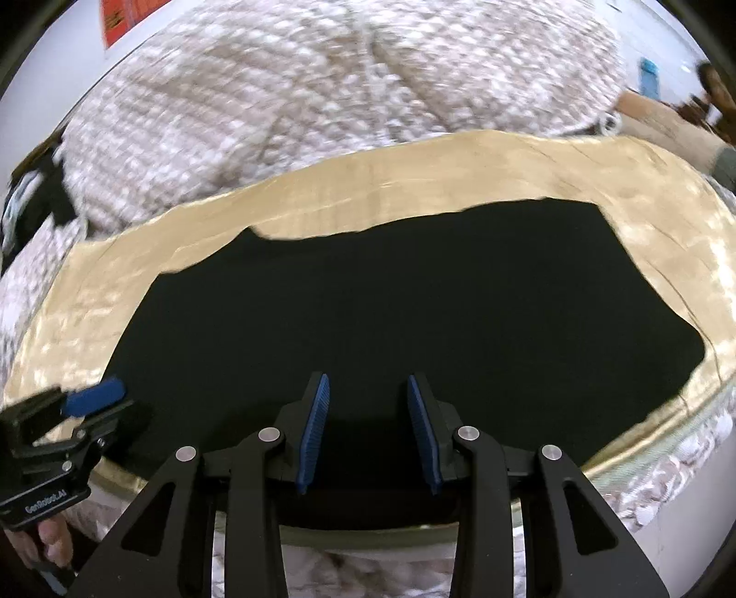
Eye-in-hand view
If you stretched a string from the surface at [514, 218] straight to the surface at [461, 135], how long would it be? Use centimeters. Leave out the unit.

28.5

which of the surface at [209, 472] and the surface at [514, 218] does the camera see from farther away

surface at [514, 218]

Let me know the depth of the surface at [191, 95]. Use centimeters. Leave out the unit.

35.3

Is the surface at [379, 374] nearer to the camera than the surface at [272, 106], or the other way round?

surface at [379, 374]

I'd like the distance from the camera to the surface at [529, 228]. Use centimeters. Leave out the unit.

16.0

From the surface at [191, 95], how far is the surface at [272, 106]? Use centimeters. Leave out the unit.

19.3

